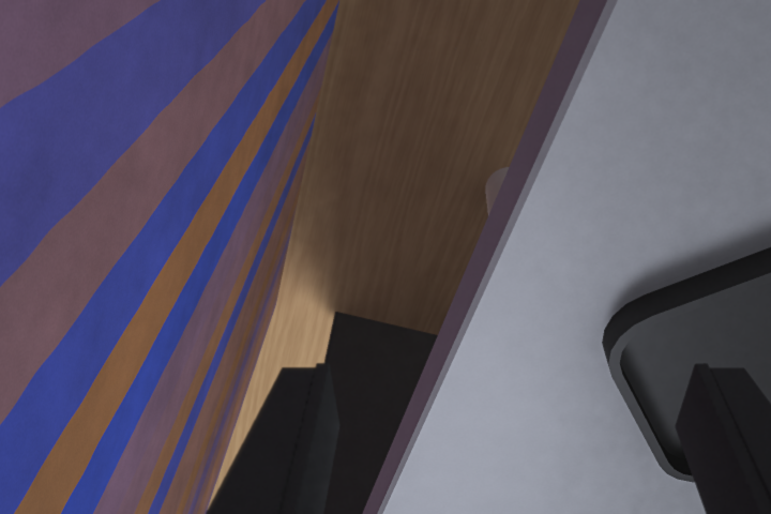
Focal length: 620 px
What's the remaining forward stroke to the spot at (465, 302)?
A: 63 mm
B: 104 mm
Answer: B
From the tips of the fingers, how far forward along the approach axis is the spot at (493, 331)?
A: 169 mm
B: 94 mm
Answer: B
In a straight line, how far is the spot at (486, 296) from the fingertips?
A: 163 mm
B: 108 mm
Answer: B
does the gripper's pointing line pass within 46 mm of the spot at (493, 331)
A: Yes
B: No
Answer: B
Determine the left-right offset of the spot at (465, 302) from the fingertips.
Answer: left by 5 mm
